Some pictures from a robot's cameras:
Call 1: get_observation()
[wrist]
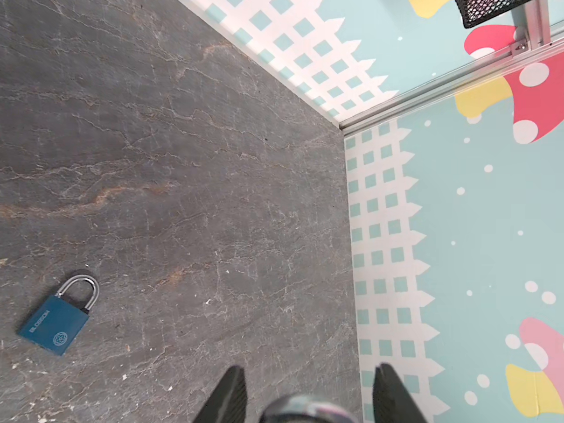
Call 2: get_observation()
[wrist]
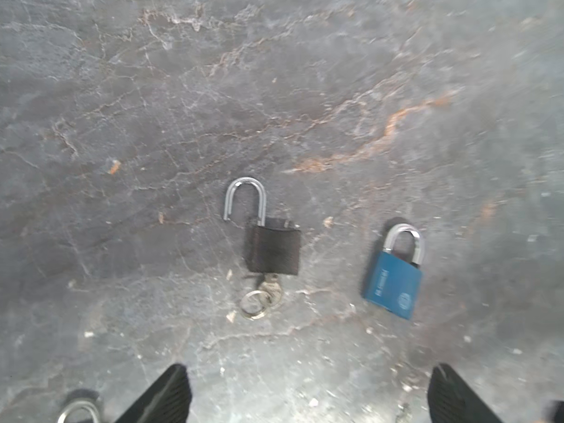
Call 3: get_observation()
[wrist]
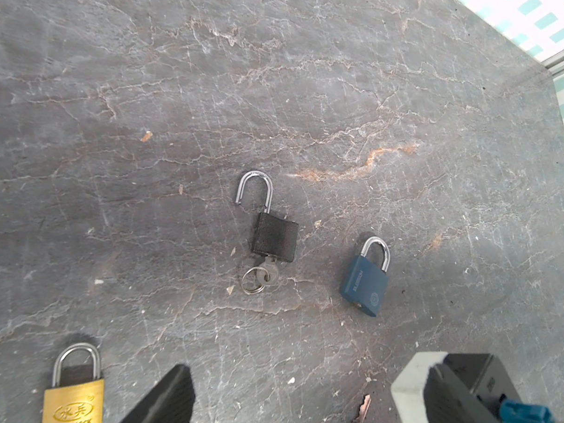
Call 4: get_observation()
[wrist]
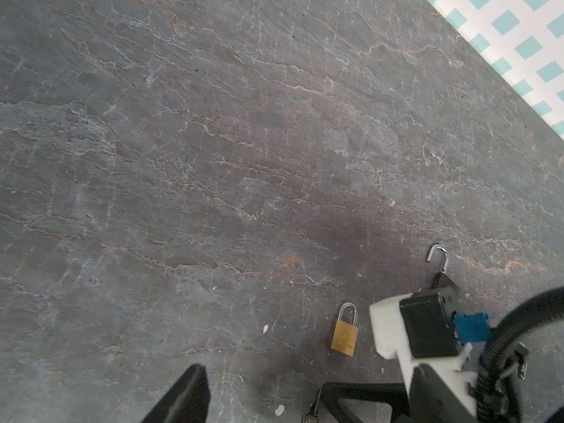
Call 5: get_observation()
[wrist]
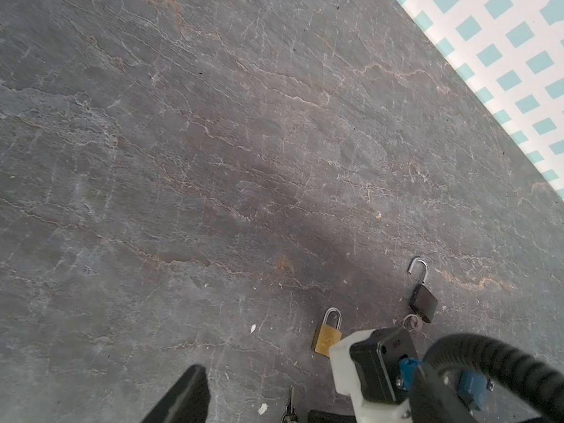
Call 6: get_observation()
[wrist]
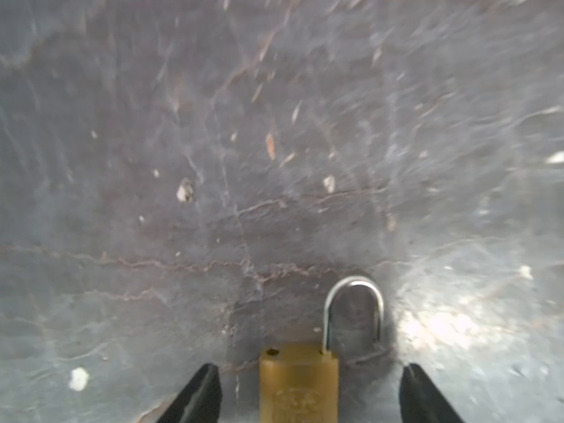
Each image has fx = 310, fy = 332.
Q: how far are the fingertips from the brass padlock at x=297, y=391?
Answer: 5mm.
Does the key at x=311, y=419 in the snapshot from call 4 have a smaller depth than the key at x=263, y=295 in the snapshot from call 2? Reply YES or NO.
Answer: NO.
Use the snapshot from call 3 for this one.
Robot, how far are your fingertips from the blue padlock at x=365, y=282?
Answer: 174mm.
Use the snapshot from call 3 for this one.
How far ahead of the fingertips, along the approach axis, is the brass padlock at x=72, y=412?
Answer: 36mm.
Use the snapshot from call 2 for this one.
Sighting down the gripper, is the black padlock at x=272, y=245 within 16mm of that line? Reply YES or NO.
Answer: NO.
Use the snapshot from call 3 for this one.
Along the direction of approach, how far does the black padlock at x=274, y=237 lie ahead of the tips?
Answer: 135mm.
